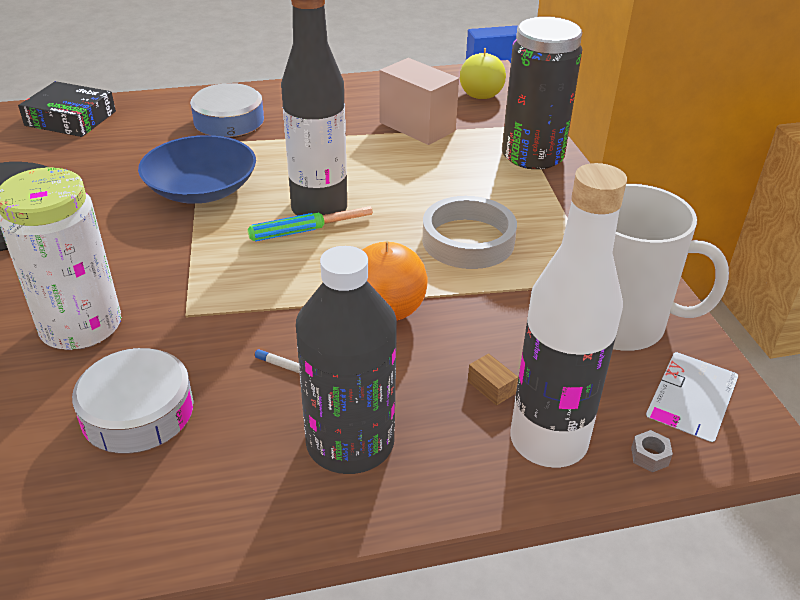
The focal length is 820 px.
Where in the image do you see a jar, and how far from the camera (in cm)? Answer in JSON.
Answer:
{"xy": [59, 257], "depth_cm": 63.3}

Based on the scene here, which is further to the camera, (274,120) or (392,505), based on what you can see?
(274,120)

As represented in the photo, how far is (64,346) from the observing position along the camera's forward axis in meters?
0.688

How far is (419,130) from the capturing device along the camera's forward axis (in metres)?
0.974

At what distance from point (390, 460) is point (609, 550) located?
41.85 inches

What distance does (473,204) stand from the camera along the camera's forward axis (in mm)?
842

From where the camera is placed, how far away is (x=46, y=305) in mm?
659

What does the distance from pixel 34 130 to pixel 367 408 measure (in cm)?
66.2

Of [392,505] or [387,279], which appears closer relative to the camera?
[392,505]

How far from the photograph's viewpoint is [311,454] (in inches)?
24.00

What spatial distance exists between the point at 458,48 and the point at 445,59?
0.407 ft

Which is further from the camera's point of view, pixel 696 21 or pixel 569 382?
pixel 696 21

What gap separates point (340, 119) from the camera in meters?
0.792

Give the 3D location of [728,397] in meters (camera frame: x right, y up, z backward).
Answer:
(0.266, -0.079, -0.666)

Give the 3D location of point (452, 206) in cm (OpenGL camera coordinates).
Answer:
(5.4, 9.6, -84.1)

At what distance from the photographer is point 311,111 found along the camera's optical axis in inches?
30.32

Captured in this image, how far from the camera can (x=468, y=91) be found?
105.8cm

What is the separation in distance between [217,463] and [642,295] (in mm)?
360
